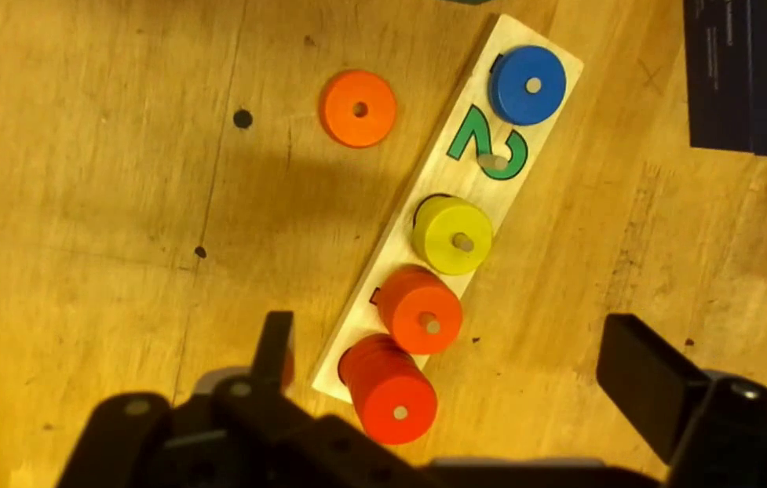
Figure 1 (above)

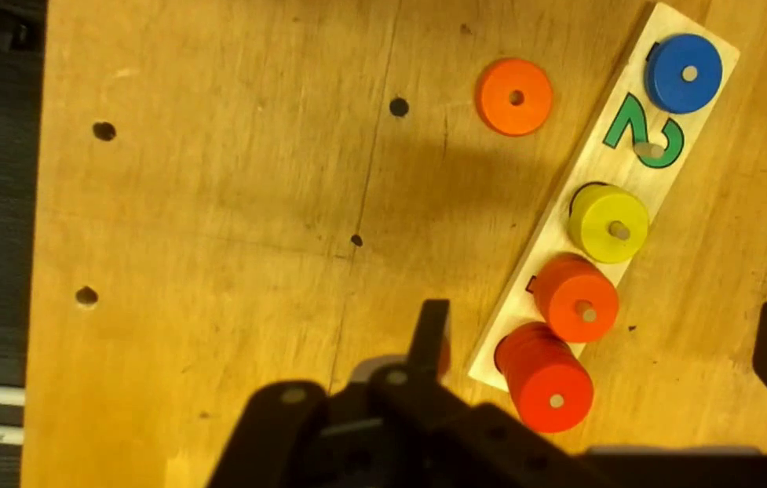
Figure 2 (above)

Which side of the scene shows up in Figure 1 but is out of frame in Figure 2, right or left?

right

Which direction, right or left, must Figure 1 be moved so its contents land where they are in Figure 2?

right

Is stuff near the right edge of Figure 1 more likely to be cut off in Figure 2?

yes

